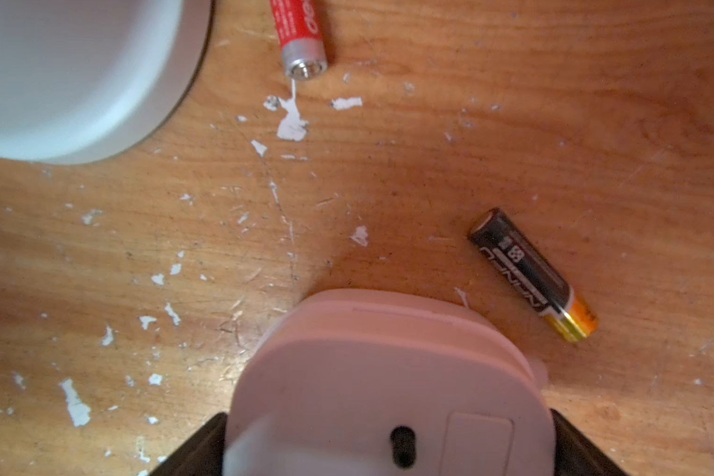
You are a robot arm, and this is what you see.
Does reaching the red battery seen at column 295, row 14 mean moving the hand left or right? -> left
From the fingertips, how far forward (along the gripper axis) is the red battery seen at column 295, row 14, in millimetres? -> about 50 millimetres
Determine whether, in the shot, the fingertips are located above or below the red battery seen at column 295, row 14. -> below
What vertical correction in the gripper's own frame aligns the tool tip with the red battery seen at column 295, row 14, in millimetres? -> 105 millimetres up
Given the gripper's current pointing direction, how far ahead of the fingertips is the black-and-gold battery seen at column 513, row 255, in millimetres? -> about 26 millimetres
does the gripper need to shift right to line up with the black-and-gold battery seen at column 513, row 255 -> yes
